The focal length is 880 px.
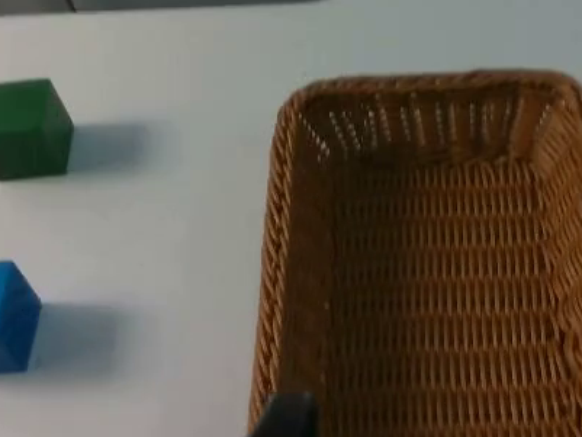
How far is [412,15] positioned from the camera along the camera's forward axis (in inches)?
27.72

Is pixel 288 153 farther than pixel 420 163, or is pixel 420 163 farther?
pixel 420 163

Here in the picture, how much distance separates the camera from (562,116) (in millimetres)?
549

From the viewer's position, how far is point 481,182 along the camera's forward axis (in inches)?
23.03

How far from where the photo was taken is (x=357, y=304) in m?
0.538

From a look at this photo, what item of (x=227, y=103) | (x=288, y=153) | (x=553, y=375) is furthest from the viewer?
(x=227, y=103)

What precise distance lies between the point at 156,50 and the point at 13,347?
0.285 meters

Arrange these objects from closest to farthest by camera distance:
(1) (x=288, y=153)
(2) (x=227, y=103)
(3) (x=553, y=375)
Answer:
(3) (x=553, y=375) < (1) (x=288, y=153) < (2) (x=227, y=103)

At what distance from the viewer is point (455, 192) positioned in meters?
0.582

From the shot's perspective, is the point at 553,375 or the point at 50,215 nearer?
the point at 553,375

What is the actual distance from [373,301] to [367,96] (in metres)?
0.134

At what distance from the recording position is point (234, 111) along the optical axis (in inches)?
26.09

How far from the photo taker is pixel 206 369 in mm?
531

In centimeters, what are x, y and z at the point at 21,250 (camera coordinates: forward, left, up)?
(60.6, 17.9, -2.1)

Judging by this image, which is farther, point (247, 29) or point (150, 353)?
point (247, 29)

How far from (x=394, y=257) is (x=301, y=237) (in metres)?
0.069

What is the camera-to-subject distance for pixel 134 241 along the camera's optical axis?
23.52 inches

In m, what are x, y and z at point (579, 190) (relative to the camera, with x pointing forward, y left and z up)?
(0.517, -0.172, 0.016)

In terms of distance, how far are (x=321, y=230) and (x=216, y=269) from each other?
0.241 feet

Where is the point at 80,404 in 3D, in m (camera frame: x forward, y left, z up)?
(0.528, 0.122, -0.108)

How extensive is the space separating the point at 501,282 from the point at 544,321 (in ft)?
0.120

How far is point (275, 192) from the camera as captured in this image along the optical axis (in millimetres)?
525

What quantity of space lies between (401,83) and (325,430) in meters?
0.226
